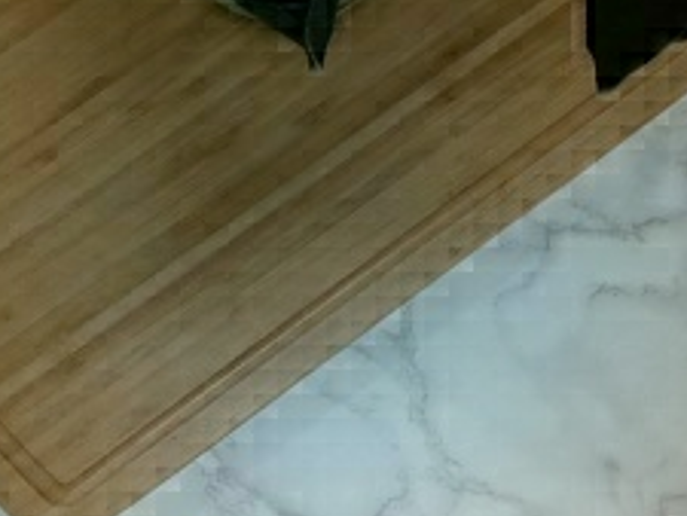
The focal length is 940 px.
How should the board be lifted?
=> Grip it by its edges.
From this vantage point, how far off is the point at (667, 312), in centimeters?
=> 45.1
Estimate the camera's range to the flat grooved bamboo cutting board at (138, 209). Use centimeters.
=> 43.4
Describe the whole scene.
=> A brown, striped wooden board with a groove along its border fills the upper left of the view. It rests diagonally on a white surface with grey marble veins. Two dark shapes, probably parts of a gripper, poke in from the top edge.
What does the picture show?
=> A wooden cutting board with a groove near its edge lies on a white marbled surface, with dark gripper-like parts at the top.
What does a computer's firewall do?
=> It filters network traffic to block unwanted connections.
